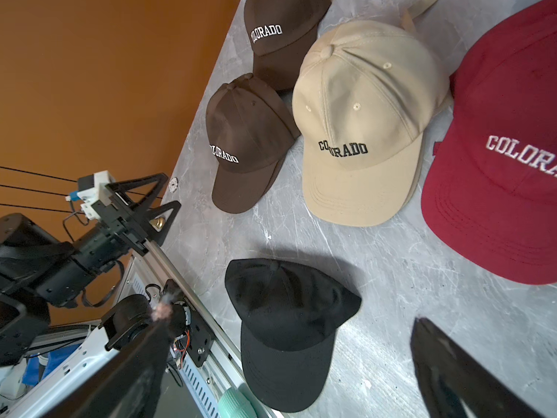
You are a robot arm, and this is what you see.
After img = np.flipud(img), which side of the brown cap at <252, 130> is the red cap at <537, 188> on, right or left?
right

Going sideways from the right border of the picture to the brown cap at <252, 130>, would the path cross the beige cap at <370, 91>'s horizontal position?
yes

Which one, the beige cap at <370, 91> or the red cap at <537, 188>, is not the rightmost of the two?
the beige cap

